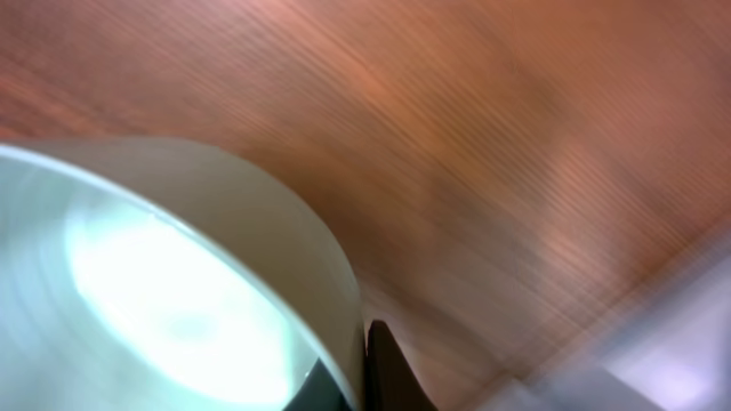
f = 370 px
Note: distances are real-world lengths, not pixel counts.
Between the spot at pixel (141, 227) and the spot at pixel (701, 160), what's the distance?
roughly 22.2 centimetres
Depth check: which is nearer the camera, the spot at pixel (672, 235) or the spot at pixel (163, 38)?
the spot at pixel (163, 38)
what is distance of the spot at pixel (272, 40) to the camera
roughly 14.0 centimetres
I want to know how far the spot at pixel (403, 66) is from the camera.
roughly 14.4 centimetres
